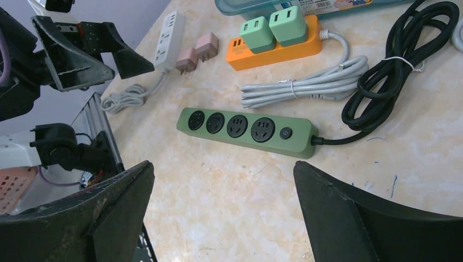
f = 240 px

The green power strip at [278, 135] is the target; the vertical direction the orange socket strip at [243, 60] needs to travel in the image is down.
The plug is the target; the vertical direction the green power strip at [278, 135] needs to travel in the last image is up.
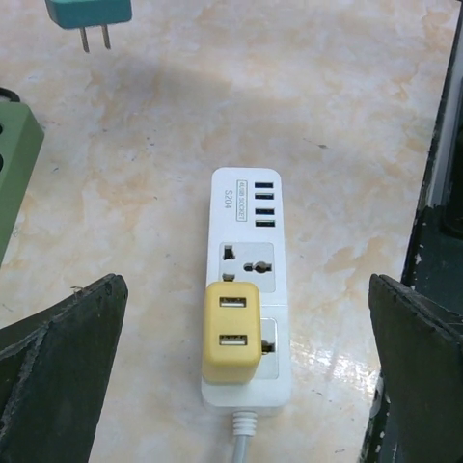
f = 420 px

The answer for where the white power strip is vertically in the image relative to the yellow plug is up.
